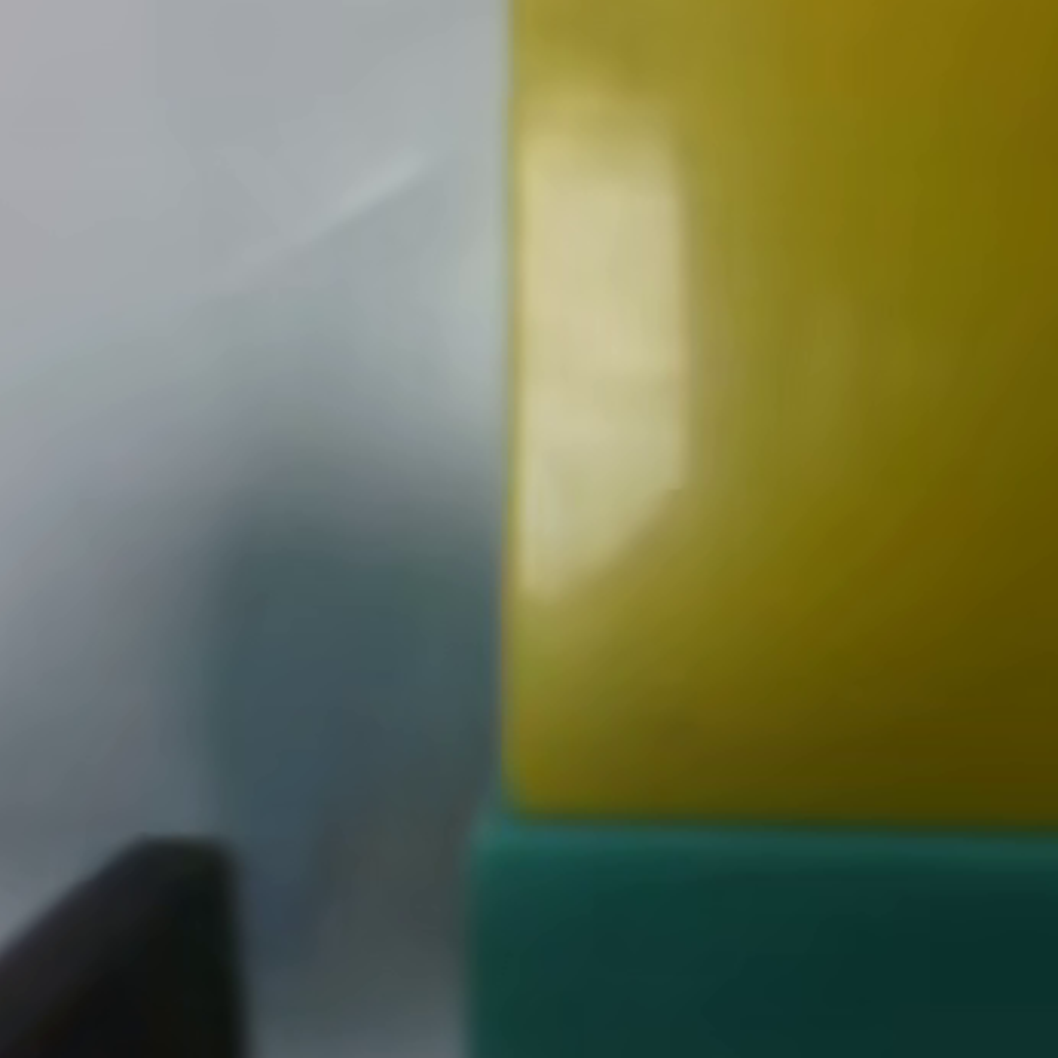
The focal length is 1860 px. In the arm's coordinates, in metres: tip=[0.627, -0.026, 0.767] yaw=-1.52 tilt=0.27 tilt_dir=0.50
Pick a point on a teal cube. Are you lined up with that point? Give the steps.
Teal cube: at (918, 992)
Going straight down, the gripper lands at: (779, 906)
Offset right in the image: about 0.008 m
Offset up in the image: about 0.006 m, ignoring height (the point only appears below the landing spot because of the viewpoint)
Image right, in the arm's axes = (cos(yaw), sin(yaw)) = (cos(-1.52), sin(-1.52)) = (0.051, -0.999)
Image up, in the arm's axes = (-sin(yaw), cos(yaw)) = (0.999, 0.051)
Move = offset right * image right + offset up * image up = 0.008 * (0.051, -0.999) + 0.006 * (0.999, 0.051) = (0.006, -0.008) m
New position = tip + move = (0.627, -0.026) + (0.006, -0.008) = (0.633, -0.034) m
Length of the move = sqrt(0.006^2 + (-0.008)^2) = 0.010 m
Lined up (within 0.02 m)? 0.010 < 0.02, so yes
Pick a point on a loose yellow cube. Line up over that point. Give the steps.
Loose yellow cube: at (1010, 350)
Going straight down, the gripper lands at: (779, 906)
Offset right in the image: about 0.012 m
Offset up in the image: about 0.039 m
Image right, in the arm's axes = (cos(yaw), sin(yaw)) = (cos(-1.52), sin(-1.52)) = (0.051, -0.999)
Image up, in the arm's axes = (-sin(yaw), cos(yaw)) = (0.999, 0.051)
Move = offset right * image right + offset up * image up = 0.012 * (0.051, -0.999) + 0.039 * (0.999, 0.051) = (0.040, -0.010) m
New position = tip + move = (0.627, -0.026) + (0.040, -0.010) = (0.667, -0.036) m
Length of the move = sqrt(0.040^2 + (-0.010)^2) = 0.041 m
Lined up before the move (within 0.02 m)? 0.041 >= 0.02, so no
